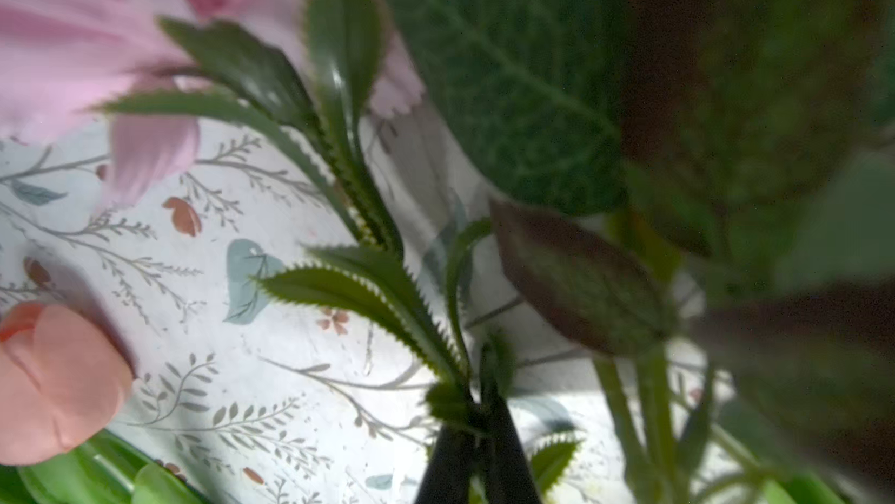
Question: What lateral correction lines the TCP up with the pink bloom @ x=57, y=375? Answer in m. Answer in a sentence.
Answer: The left-right offset of the pink bloom @ x=57, y=375 with respect to the end effector is 0.129 metres left.

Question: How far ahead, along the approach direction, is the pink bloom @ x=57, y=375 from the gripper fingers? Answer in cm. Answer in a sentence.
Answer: The fingertips would come level with the pink bloom @ x=57, y=375 after a forward move of 1.3 centimetres.

